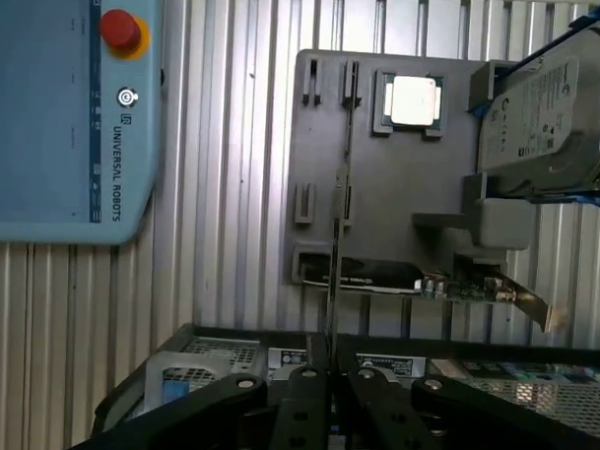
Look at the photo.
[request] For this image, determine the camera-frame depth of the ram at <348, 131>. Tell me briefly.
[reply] Approximately 0.354 meters.
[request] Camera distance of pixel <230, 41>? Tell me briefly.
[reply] Depth: 0.365 meters.
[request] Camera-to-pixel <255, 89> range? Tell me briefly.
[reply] 0.364 meters, roughly.
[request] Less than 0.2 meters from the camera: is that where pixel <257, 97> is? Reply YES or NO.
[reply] NO
